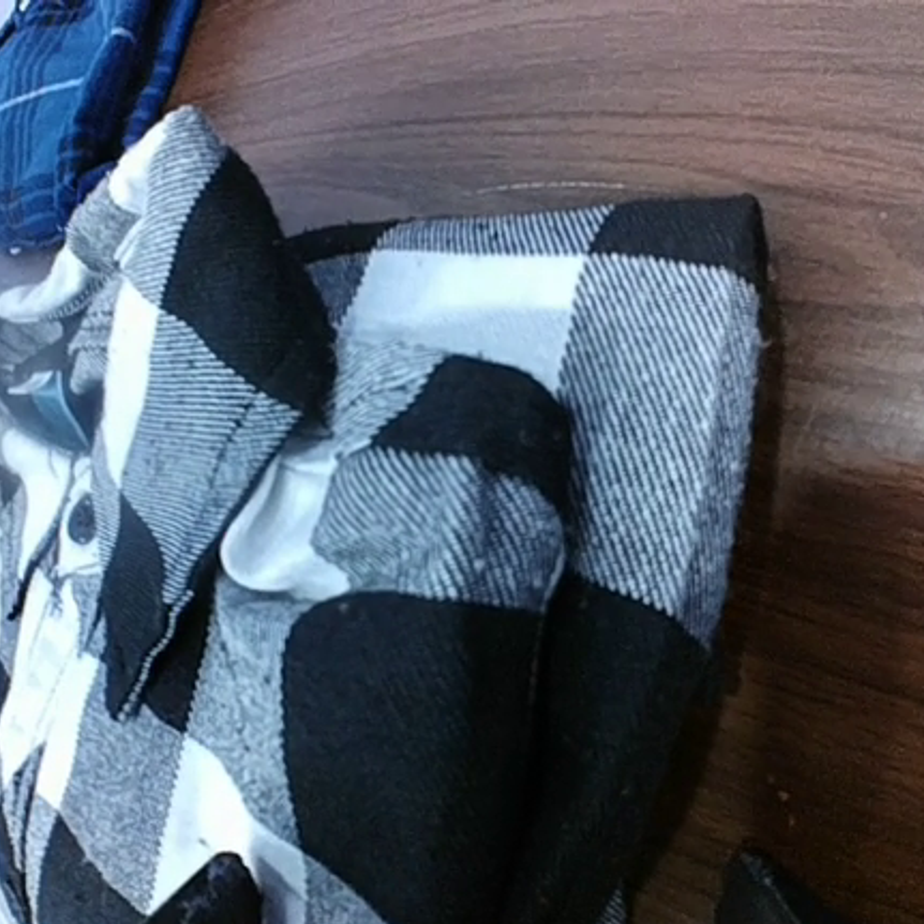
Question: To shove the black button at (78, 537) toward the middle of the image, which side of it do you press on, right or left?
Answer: left

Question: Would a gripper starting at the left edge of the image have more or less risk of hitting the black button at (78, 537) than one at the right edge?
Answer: more

